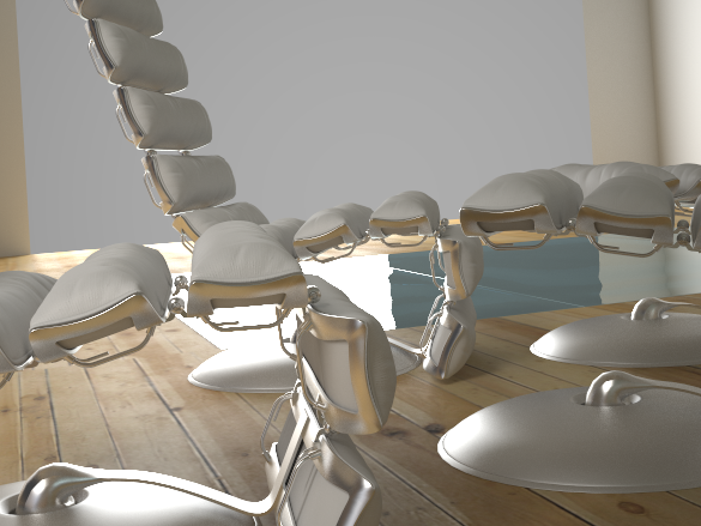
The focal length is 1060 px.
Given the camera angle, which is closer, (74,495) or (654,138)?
(74,495)

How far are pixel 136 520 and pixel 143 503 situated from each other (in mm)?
55

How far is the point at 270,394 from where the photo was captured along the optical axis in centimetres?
226

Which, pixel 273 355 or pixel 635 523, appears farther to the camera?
pixel 273 355

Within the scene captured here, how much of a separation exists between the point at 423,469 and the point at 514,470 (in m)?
0.16

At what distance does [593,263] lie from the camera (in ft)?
14.7

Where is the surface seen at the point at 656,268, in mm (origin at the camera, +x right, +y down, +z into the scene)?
(1178, 22, 4096)

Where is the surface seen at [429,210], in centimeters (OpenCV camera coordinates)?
(18, -12, 236)

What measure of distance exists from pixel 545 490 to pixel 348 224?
878 mm

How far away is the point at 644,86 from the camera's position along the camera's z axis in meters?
9.01

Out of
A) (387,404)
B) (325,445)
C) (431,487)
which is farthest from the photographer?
(431,487)

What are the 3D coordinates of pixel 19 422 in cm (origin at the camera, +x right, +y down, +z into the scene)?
(-66, 31, 217)

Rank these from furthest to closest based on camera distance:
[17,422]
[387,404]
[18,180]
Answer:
1. [18,180]
2. [17,422]
3. [387,404]

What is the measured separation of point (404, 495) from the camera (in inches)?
60.1

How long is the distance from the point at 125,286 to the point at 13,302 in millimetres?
230

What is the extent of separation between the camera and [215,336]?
3135mm

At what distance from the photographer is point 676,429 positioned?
158 cm

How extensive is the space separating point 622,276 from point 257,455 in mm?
2449

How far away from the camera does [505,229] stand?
4.98 ft

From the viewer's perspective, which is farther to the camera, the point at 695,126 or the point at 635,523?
the point at 695,126

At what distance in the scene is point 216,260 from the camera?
1140 millimetres

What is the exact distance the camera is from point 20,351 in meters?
1.21

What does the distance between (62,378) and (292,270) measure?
5.38ft
